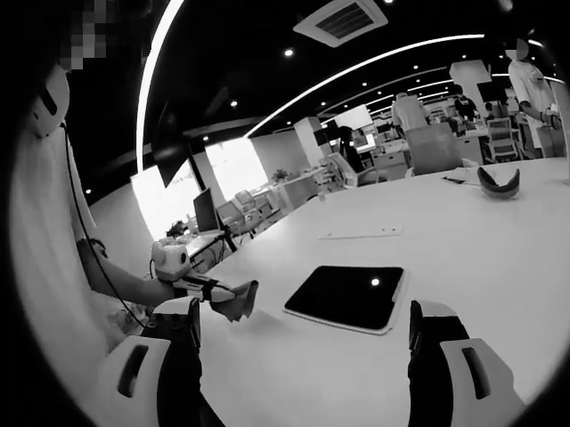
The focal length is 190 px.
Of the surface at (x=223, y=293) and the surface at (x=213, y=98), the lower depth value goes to the surface at (x=223, y=293).
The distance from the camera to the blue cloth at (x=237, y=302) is 31.9 centimetres.
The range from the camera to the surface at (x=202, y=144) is 435.3 centimetres.
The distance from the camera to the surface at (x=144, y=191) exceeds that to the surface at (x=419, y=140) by 183.7 centimetres.
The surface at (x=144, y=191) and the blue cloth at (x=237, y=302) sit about 436.1 centimetres from each other.
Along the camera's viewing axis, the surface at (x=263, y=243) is 84.8 centimetres out.
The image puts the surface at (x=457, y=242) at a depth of 30.6 centimetres.
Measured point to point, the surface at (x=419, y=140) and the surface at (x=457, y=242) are 134.8 centimetres apart.
